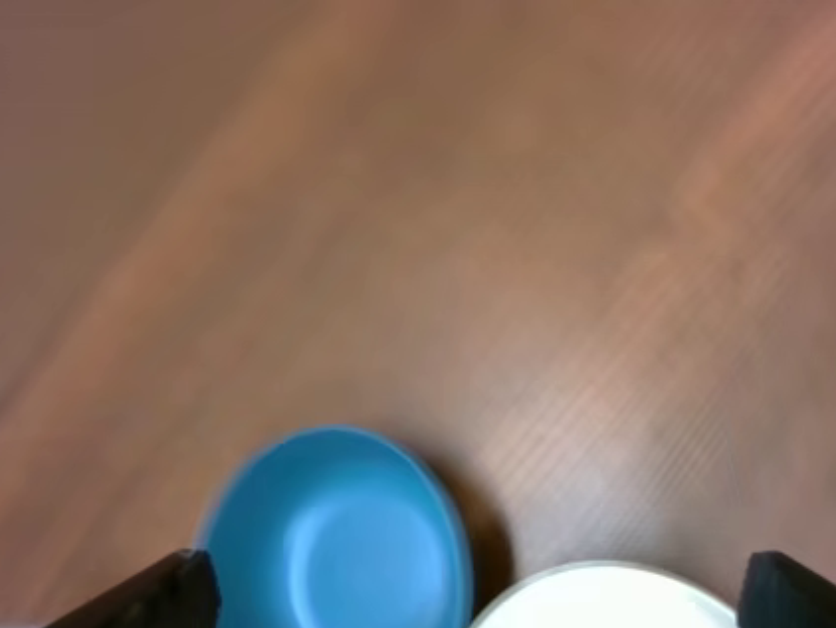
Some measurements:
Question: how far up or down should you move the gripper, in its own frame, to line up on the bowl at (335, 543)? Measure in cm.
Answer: Down: 21.1 centimetres.

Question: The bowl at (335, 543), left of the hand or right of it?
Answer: Left.

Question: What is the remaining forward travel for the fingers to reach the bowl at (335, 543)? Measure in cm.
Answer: 25.3 centimetres.

